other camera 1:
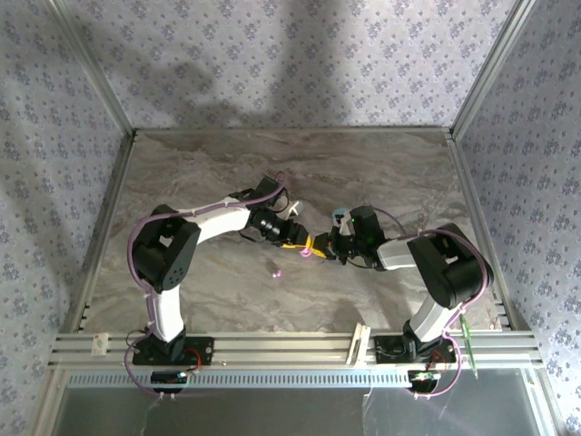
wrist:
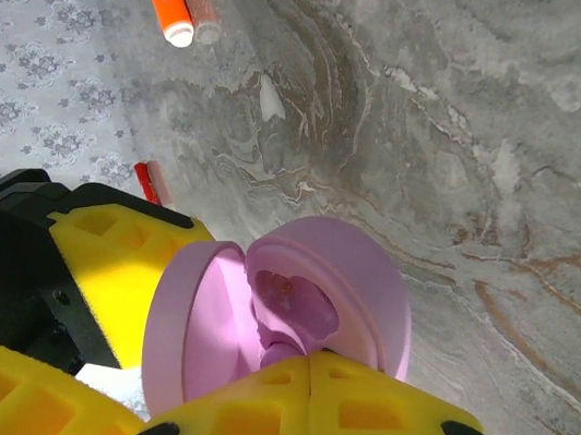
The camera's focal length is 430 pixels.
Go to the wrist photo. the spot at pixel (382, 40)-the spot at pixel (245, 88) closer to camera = spot at pixel (382, 40)
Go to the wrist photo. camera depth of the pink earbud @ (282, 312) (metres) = 0.09
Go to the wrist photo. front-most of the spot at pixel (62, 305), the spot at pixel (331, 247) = spot at pixel (331, 247)
